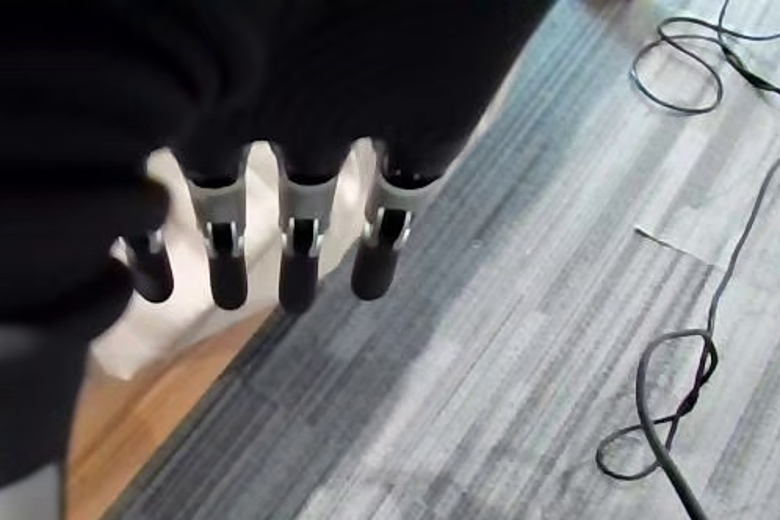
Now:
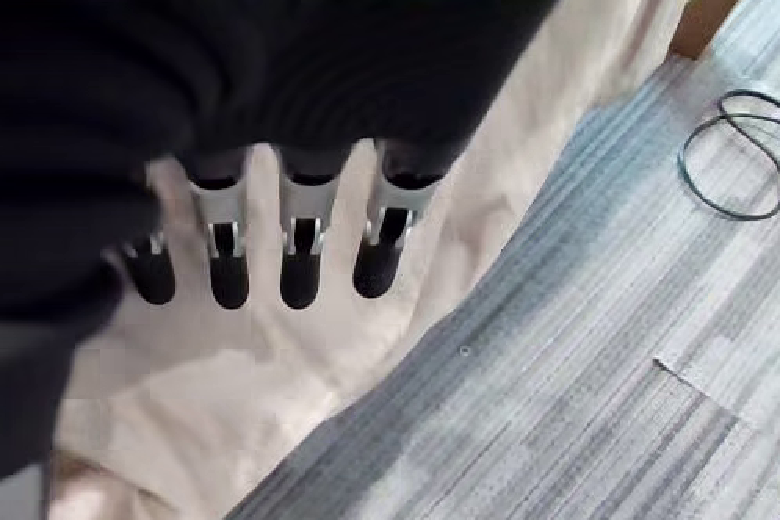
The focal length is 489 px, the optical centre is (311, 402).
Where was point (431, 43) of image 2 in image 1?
on the gripper
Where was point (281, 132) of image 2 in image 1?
on the gripper
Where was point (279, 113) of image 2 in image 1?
on the gripper
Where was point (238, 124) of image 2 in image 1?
on the gripper
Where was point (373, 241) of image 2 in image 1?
on the gripper
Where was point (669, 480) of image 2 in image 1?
on the gripper
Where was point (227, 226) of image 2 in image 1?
on the gripper
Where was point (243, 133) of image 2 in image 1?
on the gripper
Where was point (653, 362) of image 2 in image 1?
on the gripper
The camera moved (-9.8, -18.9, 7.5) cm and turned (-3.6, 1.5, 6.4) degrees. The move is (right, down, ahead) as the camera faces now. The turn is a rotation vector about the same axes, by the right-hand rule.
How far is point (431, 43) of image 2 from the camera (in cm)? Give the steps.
In image 1: it moves with the camera, so can't triangulate
Depth by eye: about 5.2 cm
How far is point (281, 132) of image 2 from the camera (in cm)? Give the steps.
In image 1: it moves with the camera, so can't triangulate
Depth by eye: about 7.8 cm
